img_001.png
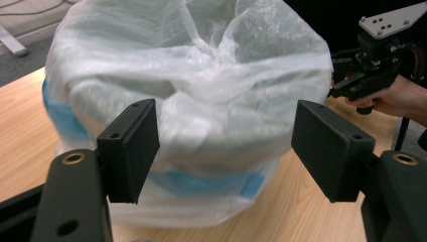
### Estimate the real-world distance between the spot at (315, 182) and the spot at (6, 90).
53.1 cm

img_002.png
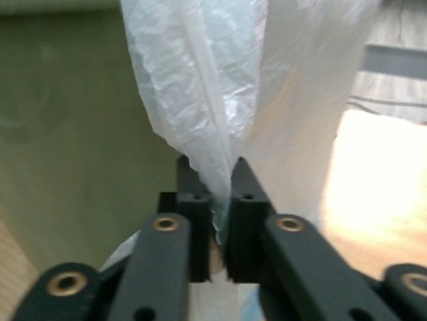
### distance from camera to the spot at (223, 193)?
9.1 cm

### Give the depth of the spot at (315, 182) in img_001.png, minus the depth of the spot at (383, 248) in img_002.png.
7.2 cm

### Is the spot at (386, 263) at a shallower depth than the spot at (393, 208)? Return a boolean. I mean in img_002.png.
True

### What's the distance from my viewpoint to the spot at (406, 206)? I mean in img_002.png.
30.0 cm

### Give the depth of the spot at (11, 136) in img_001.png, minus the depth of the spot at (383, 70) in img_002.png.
-134.7 cm

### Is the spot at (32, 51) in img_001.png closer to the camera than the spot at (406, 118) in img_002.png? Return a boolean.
True

